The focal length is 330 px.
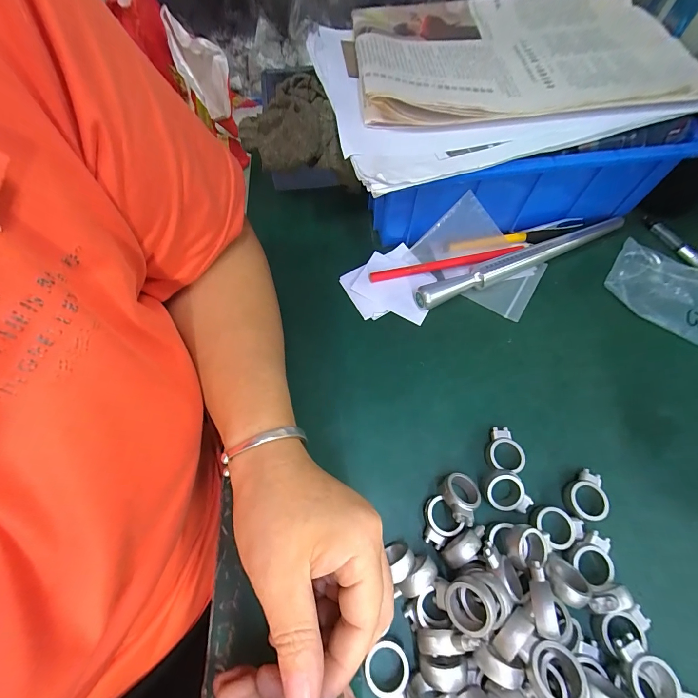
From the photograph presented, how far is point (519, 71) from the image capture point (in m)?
0.29

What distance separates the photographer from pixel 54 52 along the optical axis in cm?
11.1

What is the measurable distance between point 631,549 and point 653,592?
0.082ft

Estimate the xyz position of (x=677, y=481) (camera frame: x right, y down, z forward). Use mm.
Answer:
(243, 98, 243)

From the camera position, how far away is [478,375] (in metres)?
0.28

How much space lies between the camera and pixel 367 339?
302 mm

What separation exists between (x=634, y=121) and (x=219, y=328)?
0.36 meters

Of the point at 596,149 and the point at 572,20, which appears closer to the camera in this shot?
the point at 596,149

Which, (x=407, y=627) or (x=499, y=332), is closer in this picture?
(x=407, y=627)

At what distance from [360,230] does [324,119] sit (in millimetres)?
103

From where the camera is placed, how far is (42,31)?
10.7 centimetres

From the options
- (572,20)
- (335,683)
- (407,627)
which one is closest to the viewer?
(335,683)

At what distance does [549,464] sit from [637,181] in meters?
0.27

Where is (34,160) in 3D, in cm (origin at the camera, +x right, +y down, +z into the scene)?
(-10.7, -6.4, 11.2)

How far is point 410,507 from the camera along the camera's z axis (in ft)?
0.78

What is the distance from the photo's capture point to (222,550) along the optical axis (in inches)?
8.82

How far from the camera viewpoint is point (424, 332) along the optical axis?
299mm

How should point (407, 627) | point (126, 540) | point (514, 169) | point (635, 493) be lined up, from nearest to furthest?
1. point (126, 540)
2. point (407, 627)
3. point (635, 493)
4. point (514, 169)

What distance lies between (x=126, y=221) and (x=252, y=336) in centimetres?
9.4

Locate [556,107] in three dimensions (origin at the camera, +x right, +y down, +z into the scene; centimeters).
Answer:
(16.9, -19.6, 26.9)

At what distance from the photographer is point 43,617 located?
14.5 cm

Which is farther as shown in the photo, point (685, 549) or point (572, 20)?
point (572, 20)

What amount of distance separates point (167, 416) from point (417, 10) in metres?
0.46
